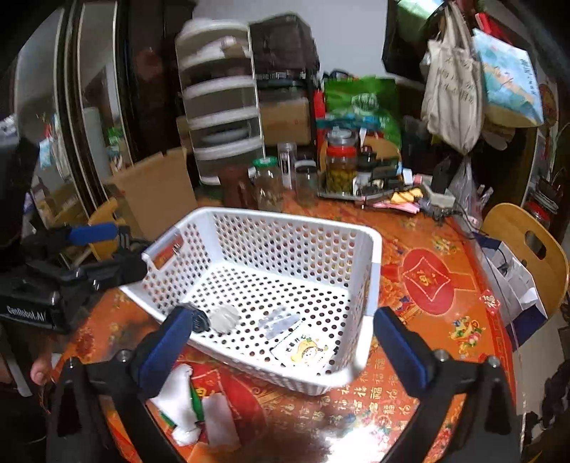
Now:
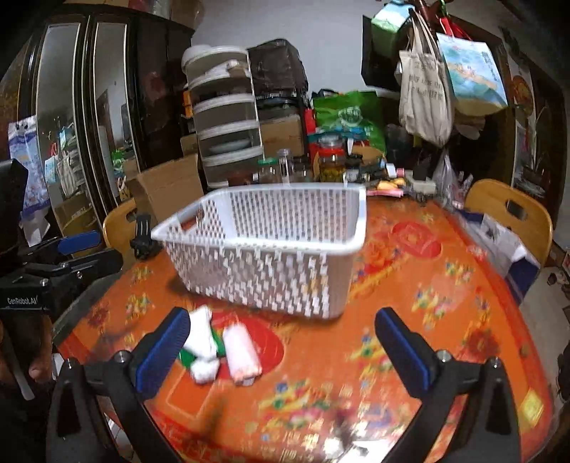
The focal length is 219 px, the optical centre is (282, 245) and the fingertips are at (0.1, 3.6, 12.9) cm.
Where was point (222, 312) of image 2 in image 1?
[203, 366]
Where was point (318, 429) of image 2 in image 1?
out of view
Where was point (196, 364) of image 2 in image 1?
[176, 431]
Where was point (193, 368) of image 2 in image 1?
[174, 435]
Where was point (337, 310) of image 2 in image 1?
[325, 387]
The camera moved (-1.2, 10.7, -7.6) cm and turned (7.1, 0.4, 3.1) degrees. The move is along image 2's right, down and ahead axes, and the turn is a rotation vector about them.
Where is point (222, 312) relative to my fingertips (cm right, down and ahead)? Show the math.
In image 1: (203, 366)
Lens distortion: too large to triangulate
Estimated depth ≈ 31.9 cm
Right of the camera ≈ -9.3 cm
Down from the camera ≈ 10.4 cm
Offset = (right, down, depth) - fingertips = (-9.3, 10.4, 31.9) - (0.1, 3.6, 12.9) = (-9.4, 6.8, 19.0) cm
Between the fingers? no
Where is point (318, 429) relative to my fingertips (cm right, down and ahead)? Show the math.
In image 1: out of view, so can't triangulate
Estimated depth ≈ 15.6 cm
Right of the camera ≈ 3.5 cm
Down from the camera ≈ 18.1 cm
Offset = (right, down, depth) - fingertips = (3.5, 18.1, 15.6) - (0.1, 3.6, 12.9) = (3.4, 14.5, 2.7) cm
Between the fingers? no
